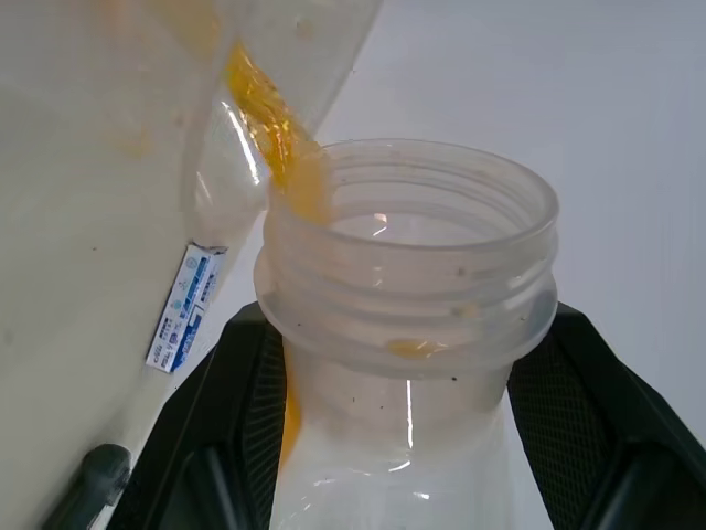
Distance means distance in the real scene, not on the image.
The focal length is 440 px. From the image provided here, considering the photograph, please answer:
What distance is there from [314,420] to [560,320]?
0.171 feet

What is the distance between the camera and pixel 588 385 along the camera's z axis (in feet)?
0.212

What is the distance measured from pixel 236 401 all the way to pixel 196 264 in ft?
1.474

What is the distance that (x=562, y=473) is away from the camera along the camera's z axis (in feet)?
0.227

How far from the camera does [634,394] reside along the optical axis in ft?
0.208

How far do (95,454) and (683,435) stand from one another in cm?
54.8

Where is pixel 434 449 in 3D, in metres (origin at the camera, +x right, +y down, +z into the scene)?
(0.019, 0.041, 0.096)

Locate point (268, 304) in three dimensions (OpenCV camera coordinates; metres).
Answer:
(-0.014, 0.007, 0.079)

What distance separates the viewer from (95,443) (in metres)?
0.481

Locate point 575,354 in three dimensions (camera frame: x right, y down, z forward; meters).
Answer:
(0.036, 0.014, 0.069)

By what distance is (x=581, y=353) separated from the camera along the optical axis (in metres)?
0.069

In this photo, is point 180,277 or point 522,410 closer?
point 522,410

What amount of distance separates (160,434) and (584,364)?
0.211 feet

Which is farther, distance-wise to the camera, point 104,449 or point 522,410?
point 104,449

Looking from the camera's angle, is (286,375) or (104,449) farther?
(104,449)

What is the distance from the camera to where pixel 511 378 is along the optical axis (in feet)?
0.269

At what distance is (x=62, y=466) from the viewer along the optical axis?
0.424 m

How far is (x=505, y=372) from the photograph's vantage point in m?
0.079

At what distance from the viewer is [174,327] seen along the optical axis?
1.640 ft

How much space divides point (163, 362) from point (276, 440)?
0.487 meters

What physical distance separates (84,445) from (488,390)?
0.505 meters
